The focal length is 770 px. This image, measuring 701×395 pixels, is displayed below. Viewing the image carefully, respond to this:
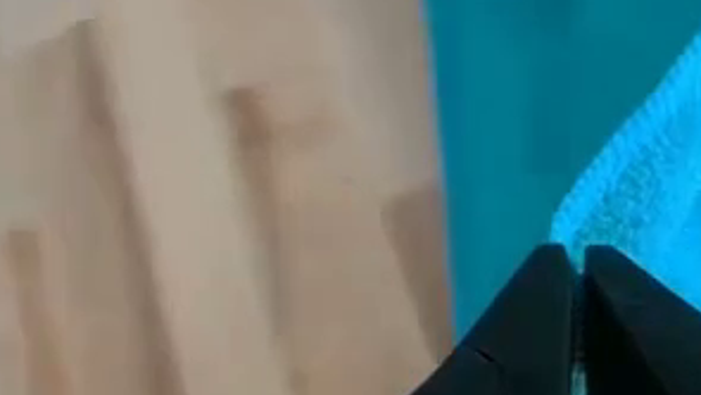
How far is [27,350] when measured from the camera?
31.3cm

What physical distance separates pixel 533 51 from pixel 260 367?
0.140 m

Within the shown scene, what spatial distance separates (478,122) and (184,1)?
0.424 ft

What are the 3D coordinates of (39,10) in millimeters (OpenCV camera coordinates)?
(-123, -76, 336)

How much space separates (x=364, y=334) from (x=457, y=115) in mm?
78

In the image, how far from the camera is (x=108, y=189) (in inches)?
12.18

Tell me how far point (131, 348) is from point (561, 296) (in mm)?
236

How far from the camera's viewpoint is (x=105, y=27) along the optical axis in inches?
12.64

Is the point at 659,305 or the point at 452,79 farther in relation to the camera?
the point at 452,79

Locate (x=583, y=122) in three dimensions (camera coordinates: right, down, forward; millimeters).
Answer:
(75, -24, 238)

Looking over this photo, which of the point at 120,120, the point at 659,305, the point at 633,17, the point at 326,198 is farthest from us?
the point at 120,120

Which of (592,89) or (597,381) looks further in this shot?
(592,89)

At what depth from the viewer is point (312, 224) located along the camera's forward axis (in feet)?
0.895

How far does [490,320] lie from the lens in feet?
0.261

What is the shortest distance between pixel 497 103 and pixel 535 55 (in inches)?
0.81

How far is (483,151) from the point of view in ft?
0.823

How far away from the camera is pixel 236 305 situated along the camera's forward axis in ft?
0.920

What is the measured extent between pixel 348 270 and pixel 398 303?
0.069 ft

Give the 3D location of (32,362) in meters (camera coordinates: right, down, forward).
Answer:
(-0.112, 0.059, 0.311)

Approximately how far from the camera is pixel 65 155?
31.9 cm

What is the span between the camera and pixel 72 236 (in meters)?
0.312

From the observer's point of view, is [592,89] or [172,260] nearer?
[592,89]

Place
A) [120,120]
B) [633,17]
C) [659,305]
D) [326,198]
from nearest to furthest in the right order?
[659,305]
[633,17]
[326,198]
[120,120]
